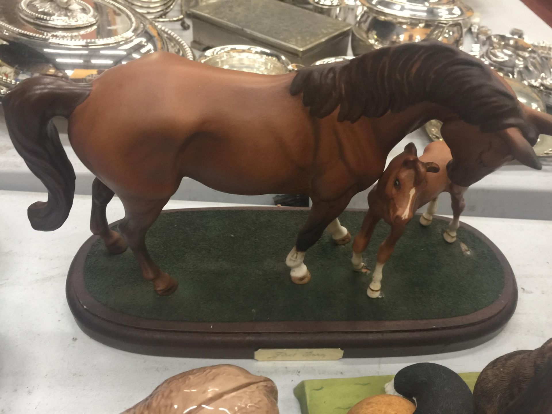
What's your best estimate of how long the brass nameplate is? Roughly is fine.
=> around 5 cm
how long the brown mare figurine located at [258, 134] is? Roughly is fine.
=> I make the brown mare figurine located at [258, 134] about 26 cm.
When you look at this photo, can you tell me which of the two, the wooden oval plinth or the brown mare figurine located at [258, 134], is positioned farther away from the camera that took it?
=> The wooden oval plinth is further away.
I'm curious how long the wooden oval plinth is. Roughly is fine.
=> I make the wooden oval plinth about 27 cm.
